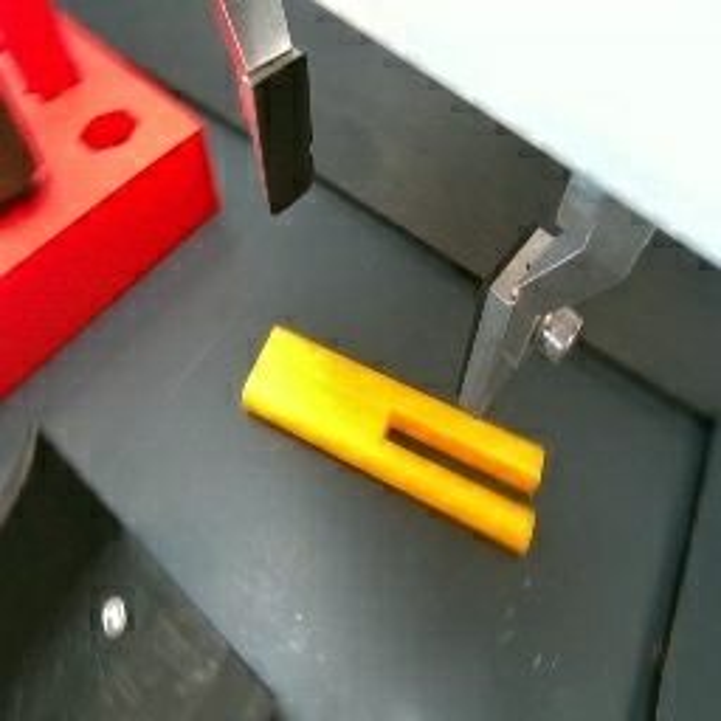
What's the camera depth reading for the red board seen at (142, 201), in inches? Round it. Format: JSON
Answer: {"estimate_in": 10}
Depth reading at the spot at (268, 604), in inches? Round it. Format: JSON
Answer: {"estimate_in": 8}
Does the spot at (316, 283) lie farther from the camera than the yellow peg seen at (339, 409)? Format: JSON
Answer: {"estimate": true}
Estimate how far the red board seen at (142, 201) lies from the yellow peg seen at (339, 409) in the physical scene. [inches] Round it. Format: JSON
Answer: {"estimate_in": 6}
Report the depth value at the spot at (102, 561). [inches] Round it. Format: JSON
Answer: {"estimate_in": 8}
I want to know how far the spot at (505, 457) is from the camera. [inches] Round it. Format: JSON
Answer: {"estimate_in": 8}
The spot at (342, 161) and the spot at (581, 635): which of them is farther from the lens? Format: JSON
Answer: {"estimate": "spot at (342, 161)"}
